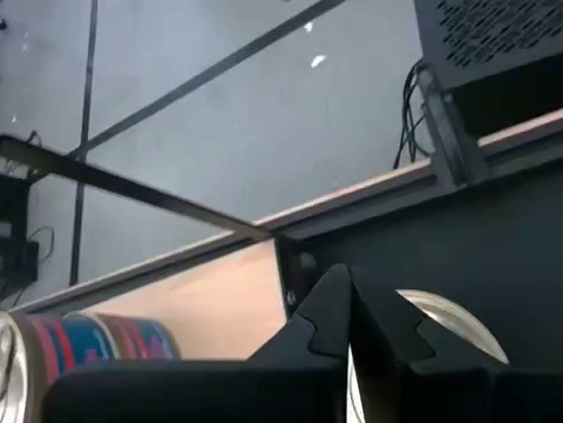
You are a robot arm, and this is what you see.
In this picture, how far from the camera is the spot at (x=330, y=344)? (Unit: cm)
It's roughly 6.1 cm from the lens.

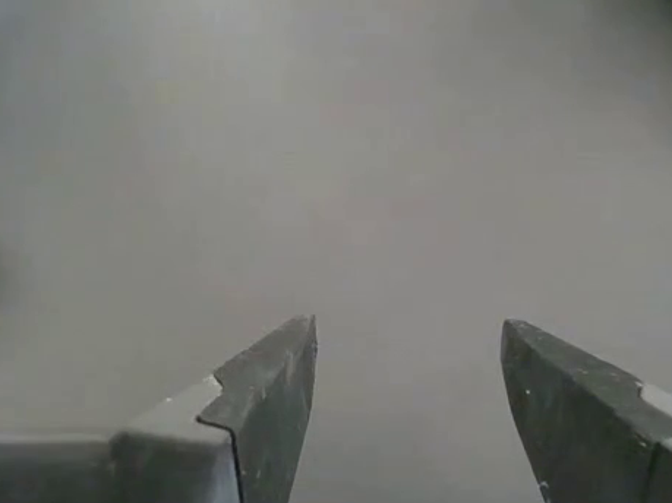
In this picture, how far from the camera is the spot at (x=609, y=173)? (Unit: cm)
It's roughly 27.2 cm from the lens.

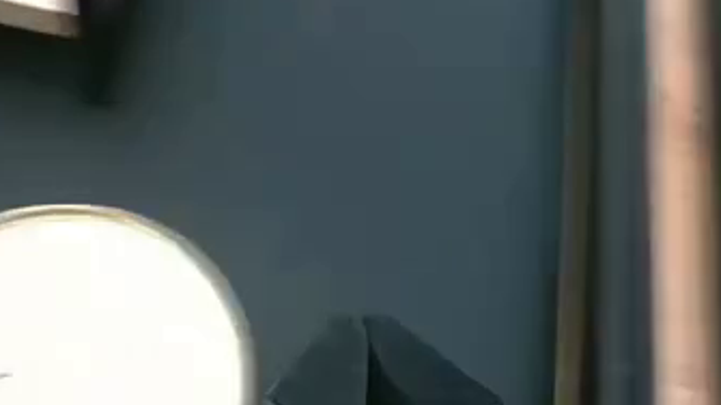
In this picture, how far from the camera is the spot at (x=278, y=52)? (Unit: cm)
It's roughly 24.8 cm from the lens.

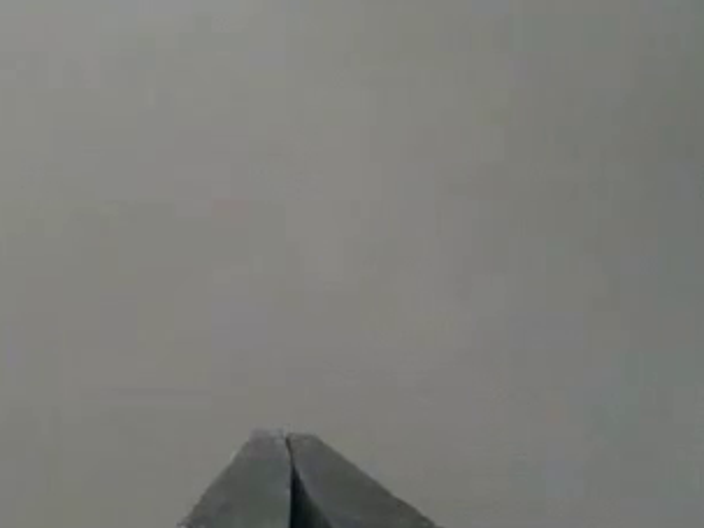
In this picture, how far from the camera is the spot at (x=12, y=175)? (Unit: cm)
It's roughly 21.6 cm from the lens.

